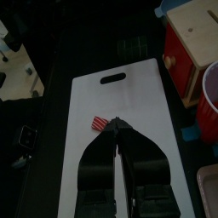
Please tell me whether point (88, 181) or the small red striped block at pixel (99, 124) is farther from the camera.
Answer: The small red striped block at pixel (99, 124) is more distant.
I'd like to know which is nearer the camera: point (175, 146) or the white board at pixel (118, 99).
Answer: Point (175, 146) is nearer the lens.
20 centimeters — is point (180, 75) closer than that to the camera? (yes/no)
Answer: no
Using depth, how far is the small red striped block at pixel (99, 124) from the white board at pixel (118, 99)?
Answer: Estimated: 8.1 centimeters.
How do point (95, 43) and point (53, 17) compare, which is closer to the camera?
Answer: It's point (95, 43).
In this picture, how far from the camera is point (118, 103)?
Answer: Depth: 37.9 centimeters.
depth from camera for point (20, 69)
Answer: Roughly 172.4 centimeters from the viewpoint.
